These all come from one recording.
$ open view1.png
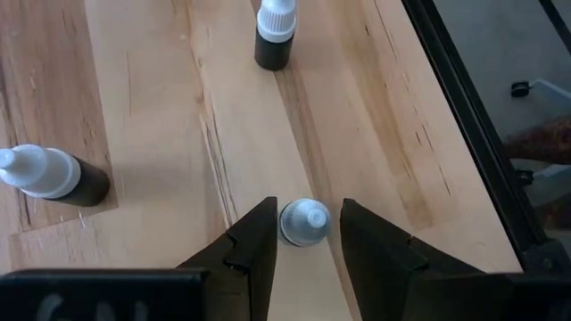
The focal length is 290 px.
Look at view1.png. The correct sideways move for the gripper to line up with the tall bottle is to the left.
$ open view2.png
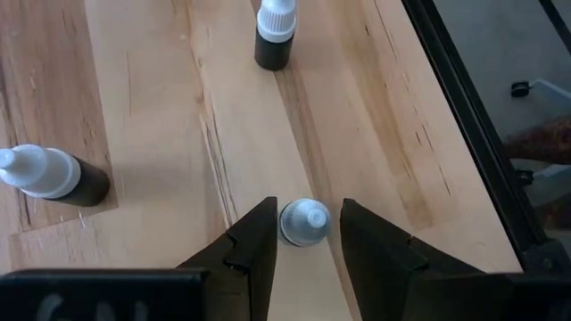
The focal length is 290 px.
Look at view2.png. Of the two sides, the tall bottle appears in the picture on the left.
